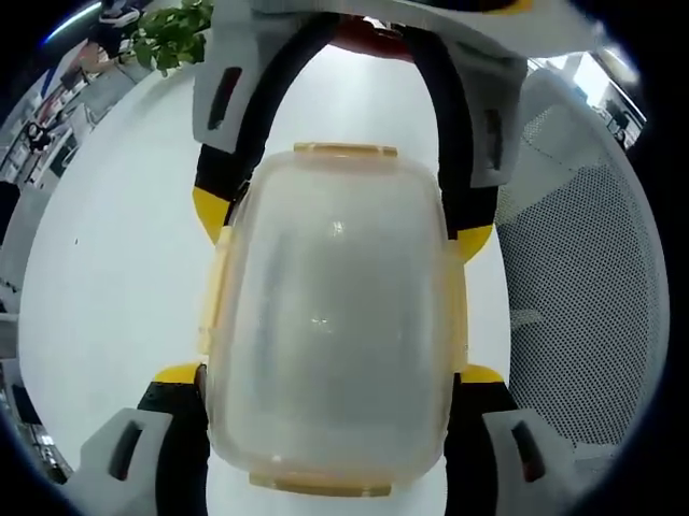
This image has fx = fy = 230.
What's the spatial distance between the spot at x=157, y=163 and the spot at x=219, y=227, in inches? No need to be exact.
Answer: about 10in
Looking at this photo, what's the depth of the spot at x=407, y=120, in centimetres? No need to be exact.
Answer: about 24cm
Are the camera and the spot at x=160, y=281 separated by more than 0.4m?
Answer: no
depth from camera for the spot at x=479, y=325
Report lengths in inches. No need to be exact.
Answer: about 6in
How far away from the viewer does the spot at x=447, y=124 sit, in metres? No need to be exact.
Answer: about 0.07m
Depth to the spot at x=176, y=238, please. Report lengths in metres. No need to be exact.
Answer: about 0.18m
